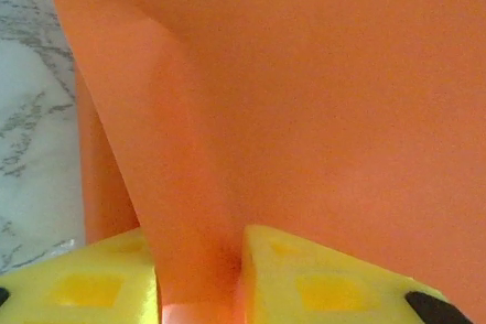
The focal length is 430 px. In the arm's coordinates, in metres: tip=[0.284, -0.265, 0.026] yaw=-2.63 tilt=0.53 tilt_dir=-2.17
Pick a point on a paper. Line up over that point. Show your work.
Paper: at (315, 49)
Going straight down, the gripper lands at: (207, 247)
Gap right in the image ≈ 0.033 m
Gap up in the image ≈ 0.041 m
Image right, in the arm's axes = (cos(yaw), sin(yaw)) = (cos(-2.63), sin(-2.63)) = (-0.872, -0.490)
Image up, in the arm's axes = (-sin(yaw), cos(yaw)) = (0.490, -0.872)
Move = gap right × image right + gap up × image up = 0.033 × (-0.872, -0.490) + 0.041 × (0.490, -0.872) = (-0.009, -0.052) m
Goal = tip + move = (0.284, -0.265) + (-0.009, -0.052) = (0.275, -0.317) m
Length of the move = √((-0.009)² + (-0.052)²) = 0.053 m
Already lined up (within 0.02 m)? 0.053 ≥ 0.02, so no
